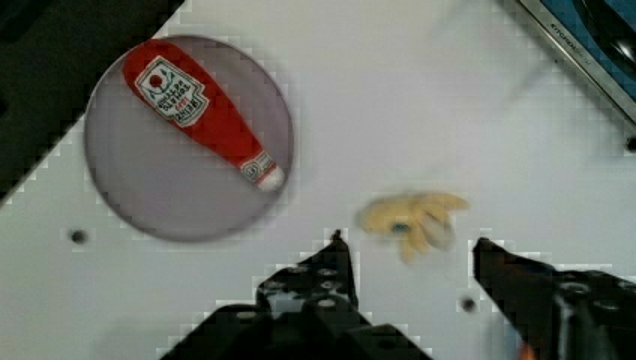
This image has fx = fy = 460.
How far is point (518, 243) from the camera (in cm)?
55.9
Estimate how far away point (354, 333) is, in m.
0.088
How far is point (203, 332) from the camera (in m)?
0.095
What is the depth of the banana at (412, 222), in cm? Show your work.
True size ~ 7.7 cm
Endpoints: (410, 192), (416, 256)
Apparent size = sqrt((416 - 410)**2 + (256 - 192)**2) = 64 px
Distance = focal length * true size / apparent size = 460 * 7.7 / 64 = 55.3 cm
